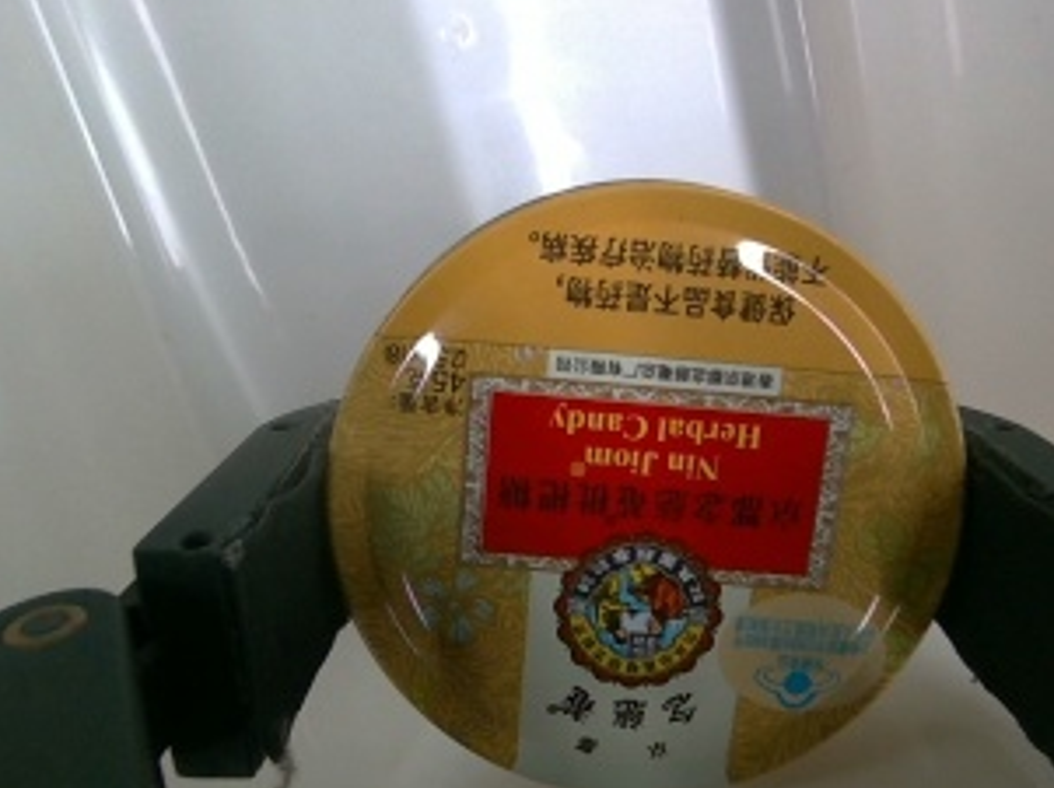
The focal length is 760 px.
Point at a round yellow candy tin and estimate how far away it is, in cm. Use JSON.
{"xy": [646, 485], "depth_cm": 8.0}
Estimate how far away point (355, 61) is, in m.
0.152
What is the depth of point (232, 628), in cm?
6.6
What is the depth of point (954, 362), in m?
0.195
